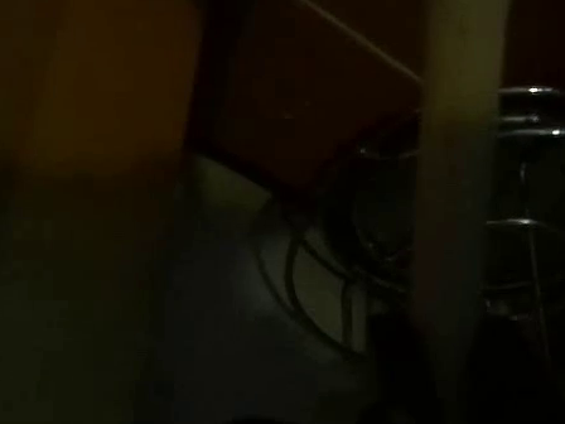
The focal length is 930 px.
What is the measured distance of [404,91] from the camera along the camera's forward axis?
0.34 m

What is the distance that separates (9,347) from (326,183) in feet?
0.65

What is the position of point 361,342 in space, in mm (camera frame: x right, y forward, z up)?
(37, 425, -61)

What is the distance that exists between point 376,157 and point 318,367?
4.15 inches

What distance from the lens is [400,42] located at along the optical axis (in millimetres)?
325

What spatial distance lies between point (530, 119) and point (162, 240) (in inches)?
6.10

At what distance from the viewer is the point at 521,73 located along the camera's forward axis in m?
0.33

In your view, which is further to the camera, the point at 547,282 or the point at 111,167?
the point at 547,282

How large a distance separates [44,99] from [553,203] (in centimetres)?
20.7

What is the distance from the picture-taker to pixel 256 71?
0.34m

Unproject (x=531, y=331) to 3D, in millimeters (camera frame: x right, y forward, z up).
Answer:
(101, 373, -49)

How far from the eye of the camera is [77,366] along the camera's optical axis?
205 millimetres

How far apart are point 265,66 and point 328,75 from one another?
0.076ft

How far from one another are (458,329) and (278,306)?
260 millimetres

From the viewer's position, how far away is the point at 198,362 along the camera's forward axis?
0.37 meters

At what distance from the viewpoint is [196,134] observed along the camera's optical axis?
1.214ft

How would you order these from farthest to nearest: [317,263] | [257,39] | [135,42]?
[317,263] > [257,39] > [135,42]

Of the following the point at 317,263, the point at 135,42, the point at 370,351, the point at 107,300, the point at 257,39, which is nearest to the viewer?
the point at 370,351

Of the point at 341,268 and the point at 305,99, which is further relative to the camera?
the point at 341,268

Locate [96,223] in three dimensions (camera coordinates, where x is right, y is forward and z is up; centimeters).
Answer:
(-4.5, 22.3, -0.3)

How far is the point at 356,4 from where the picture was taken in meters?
0.31

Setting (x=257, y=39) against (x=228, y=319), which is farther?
(x=228, y=319)

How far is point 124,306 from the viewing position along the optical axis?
219 millimetres
